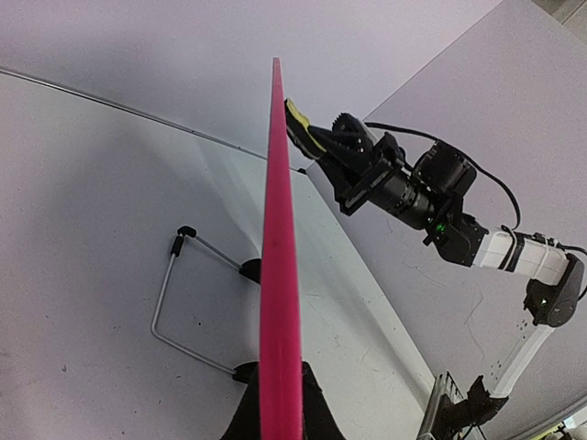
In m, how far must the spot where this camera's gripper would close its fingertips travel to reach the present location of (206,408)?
0.207

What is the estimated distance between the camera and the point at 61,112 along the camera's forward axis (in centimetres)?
32.7

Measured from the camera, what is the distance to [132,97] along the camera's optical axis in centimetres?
47.6

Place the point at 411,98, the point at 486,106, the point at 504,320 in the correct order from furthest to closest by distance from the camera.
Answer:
the point at 411,98 → the point at 486,106 → the point at 504,320

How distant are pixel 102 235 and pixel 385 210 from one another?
0.329 meters

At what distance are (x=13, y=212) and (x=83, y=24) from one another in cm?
29.6

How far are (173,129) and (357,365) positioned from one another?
52.0cm

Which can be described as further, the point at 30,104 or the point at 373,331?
the point at 373,331

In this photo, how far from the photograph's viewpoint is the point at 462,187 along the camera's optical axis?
14.14 inches

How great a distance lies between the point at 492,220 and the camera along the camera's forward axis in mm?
688

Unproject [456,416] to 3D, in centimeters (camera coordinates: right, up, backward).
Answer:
(36.9, -43.7, -50.8)

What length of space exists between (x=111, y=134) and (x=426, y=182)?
0.431 m

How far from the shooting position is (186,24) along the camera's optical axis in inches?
16.45

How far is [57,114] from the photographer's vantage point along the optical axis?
31.8cm

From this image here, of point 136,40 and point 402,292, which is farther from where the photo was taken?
point 402,292

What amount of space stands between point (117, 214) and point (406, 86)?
85.5cm

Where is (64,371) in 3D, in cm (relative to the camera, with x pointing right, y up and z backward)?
(-16.4, -11.7, -17.1)

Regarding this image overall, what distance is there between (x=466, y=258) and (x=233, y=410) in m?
0.331

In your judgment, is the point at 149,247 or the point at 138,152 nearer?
the point at 149,247

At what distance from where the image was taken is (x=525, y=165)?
0.647m

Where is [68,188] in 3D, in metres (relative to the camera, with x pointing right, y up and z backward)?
(-0.231, 0.028, -0.277)

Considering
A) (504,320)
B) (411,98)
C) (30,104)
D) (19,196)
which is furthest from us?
(411,98)

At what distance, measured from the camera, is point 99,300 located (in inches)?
9.26

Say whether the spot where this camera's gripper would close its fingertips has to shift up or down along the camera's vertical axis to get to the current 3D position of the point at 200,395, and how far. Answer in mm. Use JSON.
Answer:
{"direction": "down", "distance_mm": 115}

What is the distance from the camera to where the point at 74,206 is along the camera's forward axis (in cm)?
27.1

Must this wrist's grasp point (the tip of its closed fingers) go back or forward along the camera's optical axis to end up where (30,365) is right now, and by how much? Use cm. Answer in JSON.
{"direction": "forward", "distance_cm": 5.9}

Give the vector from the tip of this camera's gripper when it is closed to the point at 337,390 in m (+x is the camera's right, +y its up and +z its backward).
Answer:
(0.074, -0.199, -0.297)
